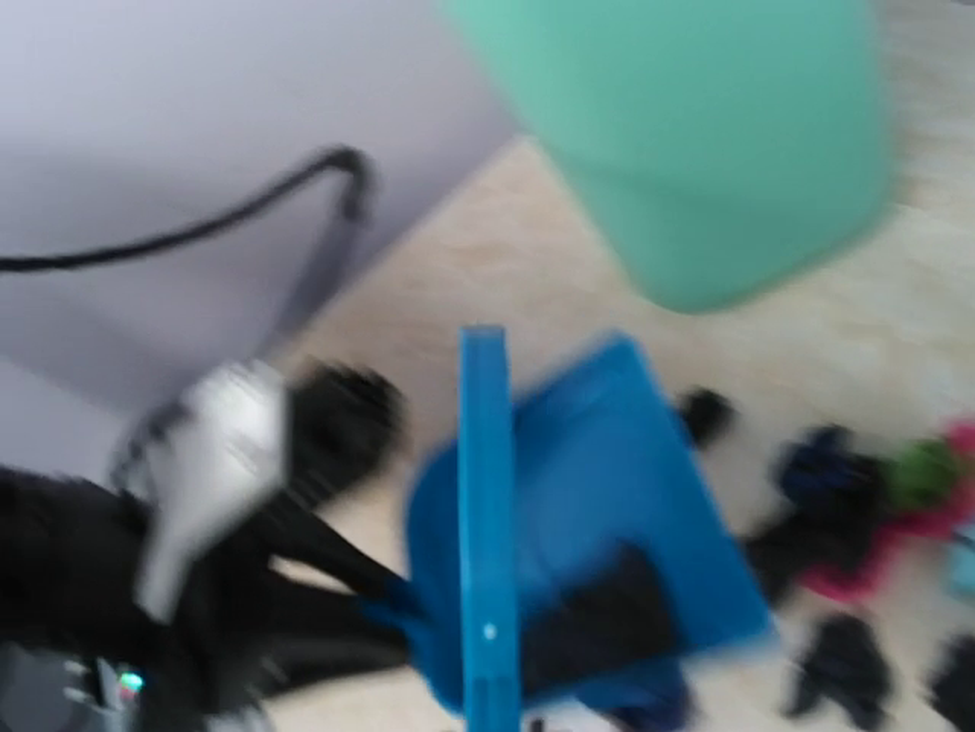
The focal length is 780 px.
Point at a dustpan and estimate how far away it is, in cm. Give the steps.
Location: (604, 473)
Opposite edges: (411, 580), (689, 451)
Size in pixels = √((689 - 411)² + (580 - 451)²) = 306 px
Physical size ≈ 11.2 cm
Depth = focal length · physical size / size in pixels = 780 · 11.2 / 306 = 28.5 cm
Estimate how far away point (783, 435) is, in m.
0.389
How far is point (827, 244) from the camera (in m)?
0.426
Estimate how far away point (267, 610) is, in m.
0.231
